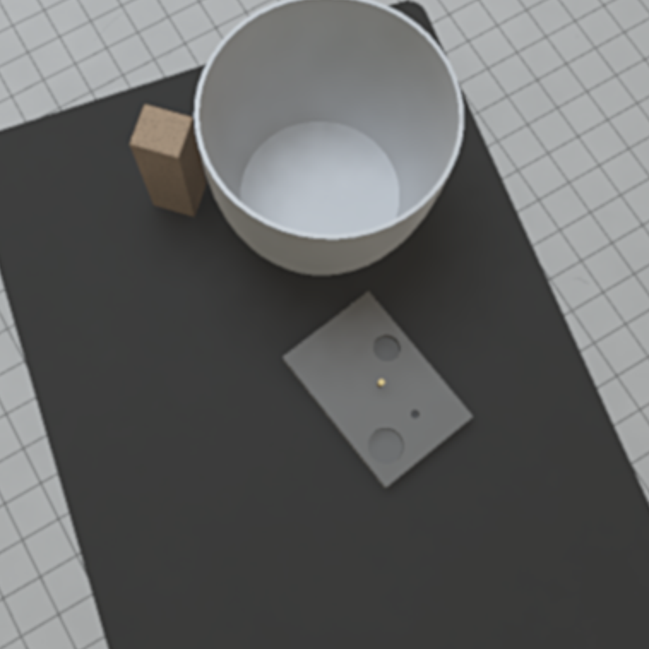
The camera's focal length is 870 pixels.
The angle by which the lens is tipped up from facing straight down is 14°.
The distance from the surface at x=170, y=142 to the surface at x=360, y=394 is 0.225 meters.
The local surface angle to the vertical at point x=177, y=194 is 0°.
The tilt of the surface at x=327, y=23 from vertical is 1°.
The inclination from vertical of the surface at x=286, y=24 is 1°.
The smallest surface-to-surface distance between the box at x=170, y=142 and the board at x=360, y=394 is 0.132 meters.
